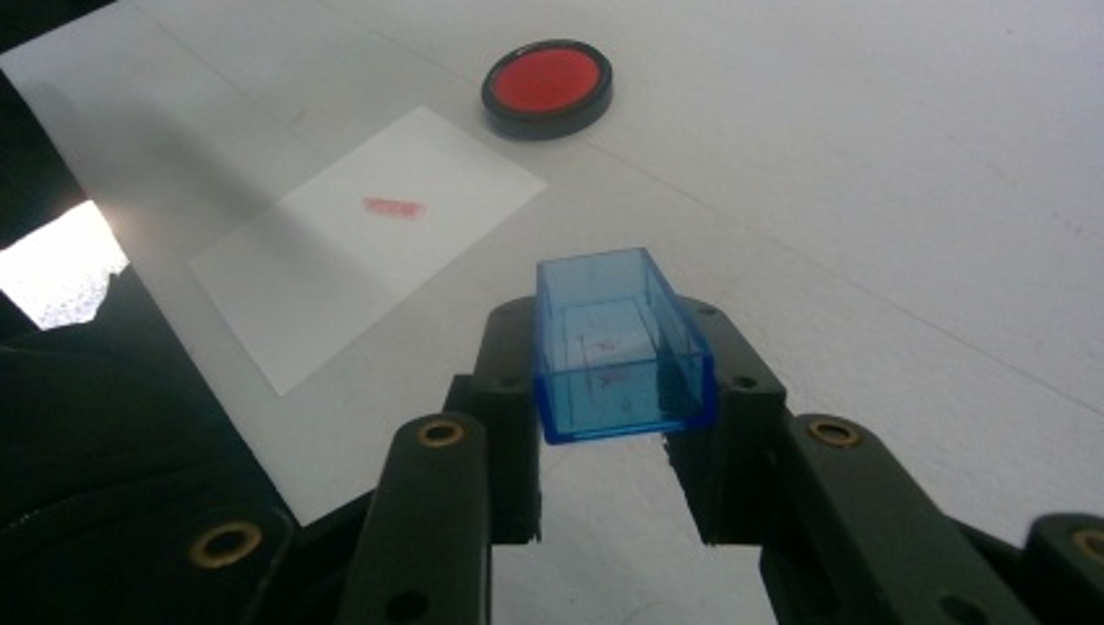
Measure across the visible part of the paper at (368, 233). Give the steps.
Physical span ≈ 14.6 cm
Edges: (233, 330), (487, 148)
Apparent span = √((487 - 233)² + (330 - 148)²) = 312 px
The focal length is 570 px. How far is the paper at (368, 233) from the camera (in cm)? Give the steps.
Depth = focal length · physical span / apparent span = 570 · 14.6 / 312 = 26.7 cm
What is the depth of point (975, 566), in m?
0.049
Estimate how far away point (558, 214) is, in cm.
25.5
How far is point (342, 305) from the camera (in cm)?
24.5
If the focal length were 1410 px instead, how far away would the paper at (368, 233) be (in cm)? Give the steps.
Depth = focal length · physical span / apparent span = 1410 · 14.6 / 312 = 66.0 cm
